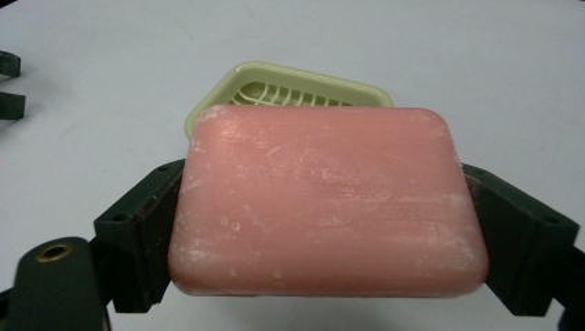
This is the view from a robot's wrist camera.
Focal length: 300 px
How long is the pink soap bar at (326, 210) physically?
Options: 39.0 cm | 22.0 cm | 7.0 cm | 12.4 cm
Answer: 7.0 cm
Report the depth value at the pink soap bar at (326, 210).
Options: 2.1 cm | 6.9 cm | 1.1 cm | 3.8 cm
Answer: 6.9 cm
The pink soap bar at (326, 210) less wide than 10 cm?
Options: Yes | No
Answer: Yes
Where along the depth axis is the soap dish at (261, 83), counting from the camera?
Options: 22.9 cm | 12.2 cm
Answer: 22.9 cm
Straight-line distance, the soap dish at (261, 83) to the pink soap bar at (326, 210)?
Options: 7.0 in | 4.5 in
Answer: 7.0 in
